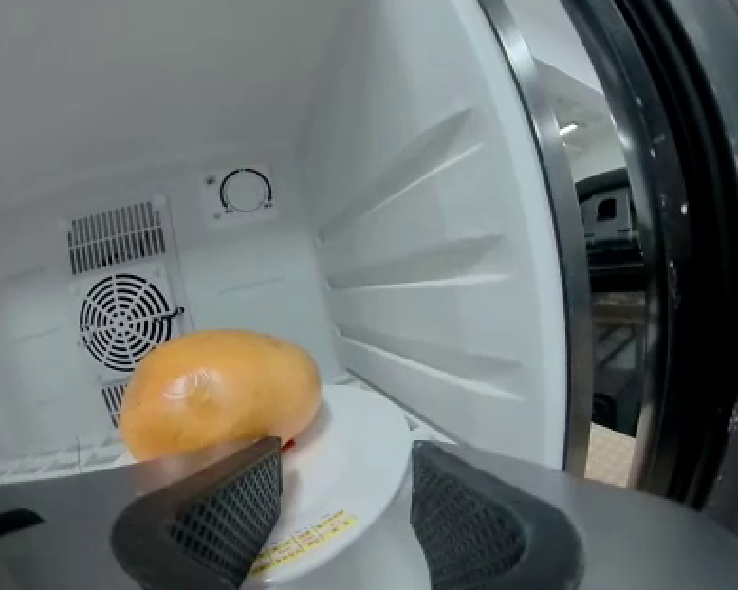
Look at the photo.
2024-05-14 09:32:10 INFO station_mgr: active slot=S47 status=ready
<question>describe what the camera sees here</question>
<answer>A gripper reaches into a white fridge-like compartment holding a yellow-orange rounded object and a white disc-shaped item, with a vent and a dial on the back wall.</answer>
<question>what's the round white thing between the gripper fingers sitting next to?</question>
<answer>It's next to a shiny yellow-orange, potato-shaped object.</answer>
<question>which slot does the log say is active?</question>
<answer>S47</answer>
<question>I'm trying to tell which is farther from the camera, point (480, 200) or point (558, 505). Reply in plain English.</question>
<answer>That's point (480, 200).</answer>
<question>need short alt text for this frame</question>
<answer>Gripper inside a white fridge compartment near a yellow-orange object and a round white item.</answer>
